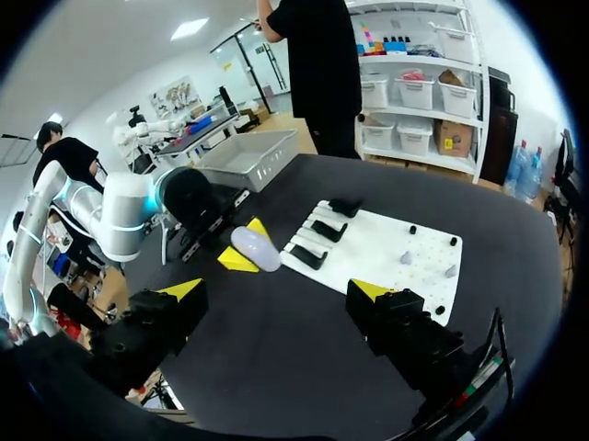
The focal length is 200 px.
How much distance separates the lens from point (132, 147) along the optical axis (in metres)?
1.360

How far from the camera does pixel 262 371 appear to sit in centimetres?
20.4

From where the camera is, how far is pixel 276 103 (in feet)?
13.349

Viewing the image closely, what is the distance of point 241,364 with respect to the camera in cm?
21.9

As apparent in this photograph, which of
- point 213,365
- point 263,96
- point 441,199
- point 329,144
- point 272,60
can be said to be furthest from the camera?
point 263,96

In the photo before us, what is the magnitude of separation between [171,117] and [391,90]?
4.345 meters

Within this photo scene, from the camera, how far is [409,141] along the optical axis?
1255 millimetres

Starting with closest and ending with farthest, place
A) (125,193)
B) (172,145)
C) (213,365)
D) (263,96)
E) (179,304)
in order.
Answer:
(179,304), (213,365), (125,193), (172,145), (263,96)

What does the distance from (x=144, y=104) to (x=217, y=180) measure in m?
4.235

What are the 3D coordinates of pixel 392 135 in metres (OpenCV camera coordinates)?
(0.943, -0.681, 1.386)

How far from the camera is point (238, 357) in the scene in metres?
0.228

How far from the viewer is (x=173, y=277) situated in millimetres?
392

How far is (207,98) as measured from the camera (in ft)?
12.976

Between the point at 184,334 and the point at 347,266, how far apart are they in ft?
0.843

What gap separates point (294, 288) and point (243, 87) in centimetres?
514.0

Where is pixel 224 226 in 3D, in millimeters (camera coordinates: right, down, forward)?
(-81, 17, 261)

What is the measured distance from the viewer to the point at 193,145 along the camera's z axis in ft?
4.973

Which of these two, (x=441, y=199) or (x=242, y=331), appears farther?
(x=441, y=199)

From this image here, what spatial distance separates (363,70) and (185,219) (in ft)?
6.640

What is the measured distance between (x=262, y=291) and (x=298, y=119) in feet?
11.712

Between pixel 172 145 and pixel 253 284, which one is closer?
pixel 253 284

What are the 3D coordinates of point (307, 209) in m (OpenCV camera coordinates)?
(0.052, -0.009, 0.410)

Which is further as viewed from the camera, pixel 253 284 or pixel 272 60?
pixel 272 60
